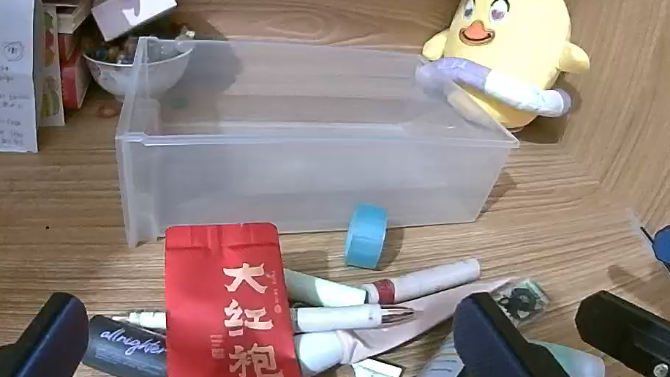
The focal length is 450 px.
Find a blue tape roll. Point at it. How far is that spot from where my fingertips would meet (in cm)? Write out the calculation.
Where the fingertips would meet: at (269, 289), depth ≈ 13.1 cm
Blue tape roll: at (364, 235), depth ≈ 26.0 cm
Ahead = object depth - fingertip depth = 26.0 - 13.1 = 12.9 cm
Right of the fingertips ≈ 5.6 cm
Down from the fingertips ≈ 0.2 cm
Straight-line distance = √(ahead² + right² + down²) = √(12.9² + 5.6² + 0.2²) = 14.1 cm
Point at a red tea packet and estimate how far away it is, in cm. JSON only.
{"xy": [239, 362], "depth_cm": 16.9}
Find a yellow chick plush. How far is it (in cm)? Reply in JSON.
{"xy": [513, 48], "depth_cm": 40.0}
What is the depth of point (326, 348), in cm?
19.4
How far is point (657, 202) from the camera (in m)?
0.32
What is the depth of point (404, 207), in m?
0.30
